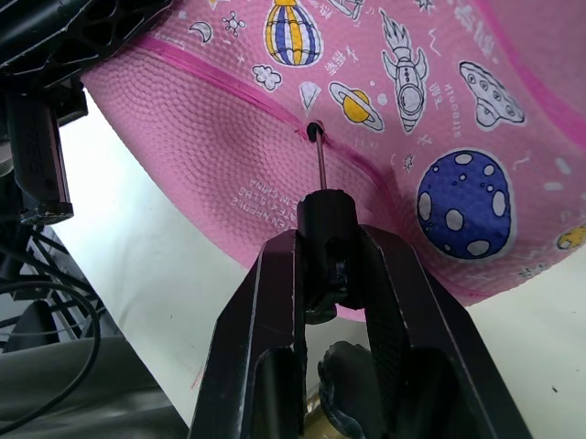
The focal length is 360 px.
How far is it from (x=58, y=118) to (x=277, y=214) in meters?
0.09

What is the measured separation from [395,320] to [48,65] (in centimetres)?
12.3

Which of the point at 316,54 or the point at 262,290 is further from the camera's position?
the point at 316,54

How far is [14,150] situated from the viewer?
117 millimetres

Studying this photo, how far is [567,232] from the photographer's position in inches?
2.55

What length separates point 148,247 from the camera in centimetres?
28.8

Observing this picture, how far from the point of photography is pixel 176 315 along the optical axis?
255 millimetres

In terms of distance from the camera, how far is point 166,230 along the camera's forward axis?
27.8cm

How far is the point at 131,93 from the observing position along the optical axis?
12.2 centimetres

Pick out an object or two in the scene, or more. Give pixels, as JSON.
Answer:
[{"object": "needle", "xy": [321, 164]}]

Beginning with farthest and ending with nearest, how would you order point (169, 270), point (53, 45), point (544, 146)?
1. point (169, 270)
2. point (53, 45)
3. point (544, 146)

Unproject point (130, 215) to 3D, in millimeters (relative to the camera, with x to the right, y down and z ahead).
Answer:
(-142, -1, 313)

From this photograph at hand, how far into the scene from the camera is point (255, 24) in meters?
0.11

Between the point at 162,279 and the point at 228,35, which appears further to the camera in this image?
the point at 162,279

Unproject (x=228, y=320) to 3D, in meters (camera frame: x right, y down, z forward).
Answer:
(-0.012, 0.019, 0.065)

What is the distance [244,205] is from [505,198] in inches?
3.23

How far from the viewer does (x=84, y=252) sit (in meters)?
0.35

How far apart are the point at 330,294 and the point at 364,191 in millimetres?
39
